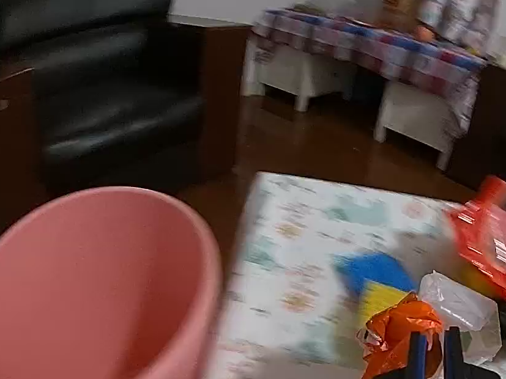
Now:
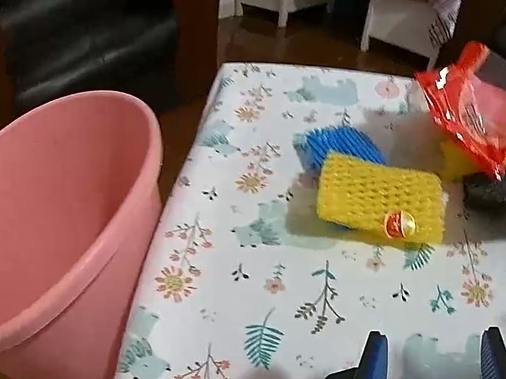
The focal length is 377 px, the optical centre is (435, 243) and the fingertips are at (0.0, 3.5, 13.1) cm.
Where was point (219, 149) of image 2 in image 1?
[264, 266]
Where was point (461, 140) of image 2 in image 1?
[484, 272]
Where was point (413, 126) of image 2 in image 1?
[440, 251]
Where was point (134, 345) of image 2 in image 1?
out of view
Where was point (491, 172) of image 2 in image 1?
out of view
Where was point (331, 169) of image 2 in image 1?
[371, 299]
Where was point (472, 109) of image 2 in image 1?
[494, 240]
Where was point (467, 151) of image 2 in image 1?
[490, 281]
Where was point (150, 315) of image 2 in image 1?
out of view
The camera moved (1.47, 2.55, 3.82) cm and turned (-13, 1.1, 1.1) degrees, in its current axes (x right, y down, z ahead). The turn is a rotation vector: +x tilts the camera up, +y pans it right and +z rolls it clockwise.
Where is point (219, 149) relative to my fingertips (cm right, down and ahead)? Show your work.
In image 1: (264, 266)
Lens distortion: too large to triangulate
Depth ≈ 22.9 cm
Right of the camera ≈ -15.2 cm
Down from the camera ≈ -6.6 cm
Offset = (right, down, depth) - fingertips = (-15.2, -6.6, 22.9) - (0.0, 3.5, 13.1) = (-15.2, -10.1, 9.8) cm
Is that point where the fingertips would close? no
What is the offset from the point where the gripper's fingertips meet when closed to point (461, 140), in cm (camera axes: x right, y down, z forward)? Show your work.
In image 1: (484, 272)
Lens distortion: small
Corrected for the turn = (484, 272) rotated by (13, -1.1, -1.1) degrees = (477, 185)
Disparity in y = 185 - 140 = 45 px
Pixels from centre = 185 - 243 = -58 px
Depth = (focal length * move down - pixels from centre * move ahead) / disparity = (377 * 2.55 - (-58) * 3.82) / 45 = (961.35 - (-221.56)) / 45 = 1182.91 / 45 = 26.3 cm
Right of the camera = (x - centre x) * depth / focal length = (461 - 435) * 26.3 / 377 = 1.8 cm
Down from the camera = (y - centre y) * depth / focal length = (140 - 243) * 26.3 / 377 = -7.2 cm
Offset = (right, down, depth) - fingertips = (1.8, -7.2, 26.3) - (0.0, 3.5, 13.1) = (1.8, -10.7, 13.2) cm
Is that point where the fingertips would close? no
